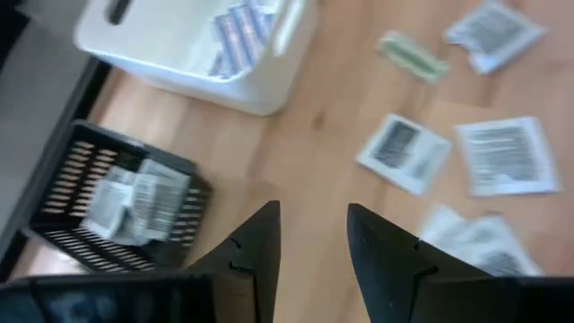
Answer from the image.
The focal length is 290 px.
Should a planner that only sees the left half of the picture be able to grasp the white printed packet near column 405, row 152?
no
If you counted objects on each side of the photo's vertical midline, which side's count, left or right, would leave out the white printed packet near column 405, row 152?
left
